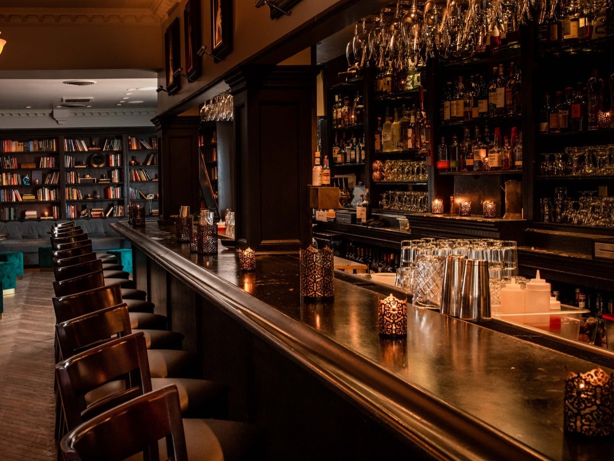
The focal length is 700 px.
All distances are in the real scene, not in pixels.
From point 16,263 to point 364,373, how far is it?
36.8 feet

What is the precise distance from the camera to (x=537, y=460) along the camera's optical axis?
1.15m

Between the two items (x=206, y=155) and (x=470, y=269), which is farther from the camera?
(x=206, y=155)

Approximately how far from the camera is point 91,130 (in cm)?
1532

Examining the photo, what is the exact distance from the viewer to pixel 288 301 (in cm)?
265

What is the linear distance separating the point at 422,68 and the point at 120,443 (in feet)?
17.8

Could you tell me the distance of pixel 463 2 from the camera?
265cm

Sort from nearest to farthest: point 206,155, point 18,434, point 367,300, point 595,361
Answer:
point 595,361, point 367,300, point 18,434, point 206,155

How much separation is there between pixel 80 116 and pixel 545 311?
14.1 meters

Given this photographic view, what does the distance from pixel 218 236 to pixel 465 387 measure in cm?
392

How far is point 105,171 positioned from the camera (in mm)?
15880

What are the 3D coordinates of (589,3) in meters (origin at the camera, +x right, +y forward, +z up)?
(0.99, 2.54, 0.80)

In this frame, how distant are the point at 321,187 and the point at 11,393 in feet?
10.0

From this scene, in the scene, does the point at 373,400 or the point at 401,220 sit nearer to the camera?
the point at 373,400

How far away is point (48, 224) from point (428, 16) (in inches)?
536

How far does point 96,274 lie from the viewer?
3.64m

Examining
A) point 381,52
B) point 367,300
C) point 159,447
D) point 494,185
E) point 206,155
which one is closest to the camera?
point 159,447

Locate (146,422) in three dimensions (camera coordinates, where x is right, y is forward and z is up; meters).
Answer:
(-0.37, 1.60, -0.44)

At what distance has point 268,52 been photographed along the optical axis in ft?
12.9

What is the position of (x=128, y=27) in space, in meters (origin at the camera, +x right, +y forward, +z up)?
(-1.90, 7.33, 2.16)

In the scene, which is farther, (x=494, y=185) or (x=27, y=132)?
(x=27, y=132)

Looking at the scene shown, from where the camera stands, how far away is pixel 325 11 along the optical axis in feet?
9.98

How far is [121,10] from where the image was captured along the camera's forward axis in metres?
7.26
